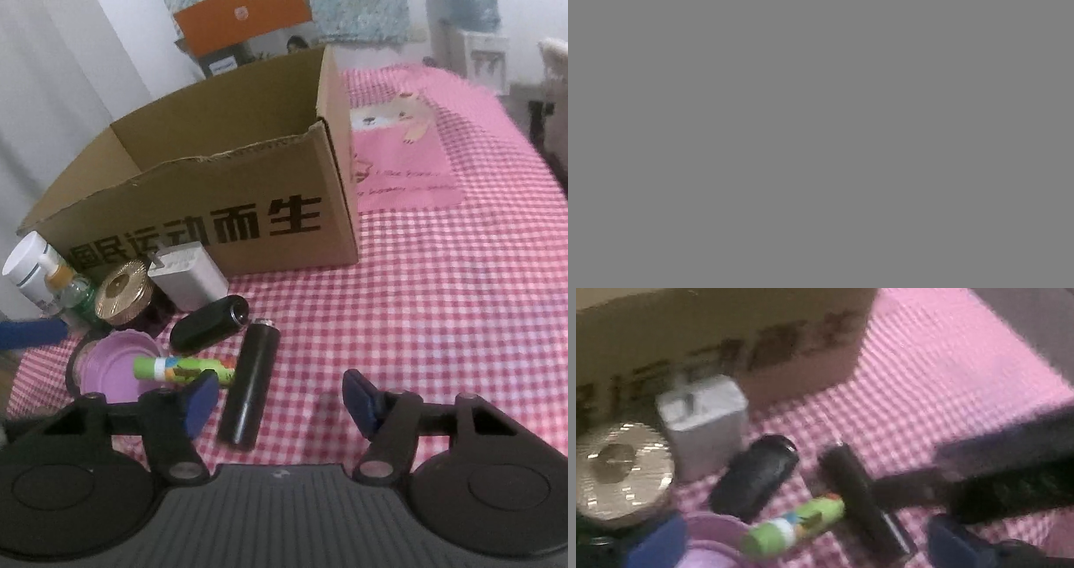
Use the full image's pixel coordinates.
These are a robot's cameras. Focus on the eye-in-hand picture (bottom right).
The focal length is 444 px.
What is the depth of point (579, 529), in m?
0.190
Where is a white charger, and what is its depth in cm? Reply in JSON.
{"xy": [703, 421], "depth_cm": 21.7}
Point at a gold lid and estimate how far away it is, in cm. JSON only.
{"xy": [619, 477], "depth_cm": 18.9}
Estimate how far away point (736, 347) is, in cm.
22.9
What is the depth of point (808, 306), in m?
0.238
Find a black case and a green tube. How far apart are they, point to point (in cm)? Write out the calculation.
Black case: at (754, 477), depth ≈ 23.8 cm
Green tube: at (794, 533), depth ≈ 19.7 cm
Difference across the image ≈ 3.0 cm
Depth difference = 23.8 − 19.7 = 4.1 cm
Total distance = √(difference across the image² + depth difference²) = √(3.0² + 4.1²) = 5.1 cm
